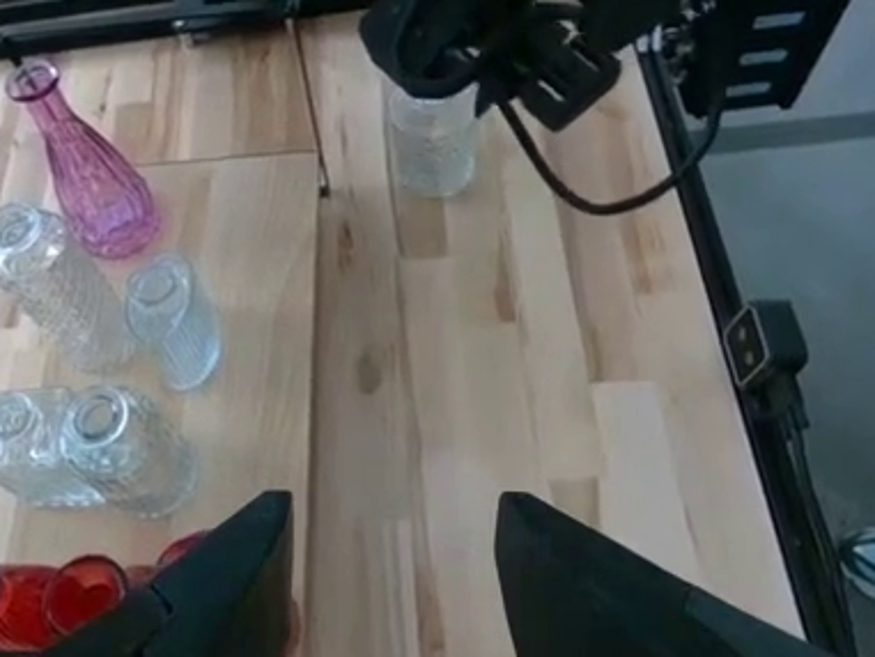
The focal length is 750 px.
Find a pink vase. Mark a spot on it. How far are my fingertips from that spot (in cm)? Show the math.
Where the fingertips would meet: at (406, 527), depth ≈ 11.0 cm
Pink vase: at (106, 198), depth ≈ 53.7 cm
Forward = object depth − fingertip depth = 53.7 − 11.0 = 42.7 cm
Right of the fingertips ≈ -17.7 cm
Down from the fingertips ≈ -16.3 cm
Distance = √(forward² + right² + down²) = √(42.7² + (-17.7)² + (-16.3)²) = 49.0 cm
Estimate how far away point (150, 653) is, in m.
0.061
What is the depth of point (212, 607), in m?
0.069
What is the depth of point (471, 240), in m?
0.590
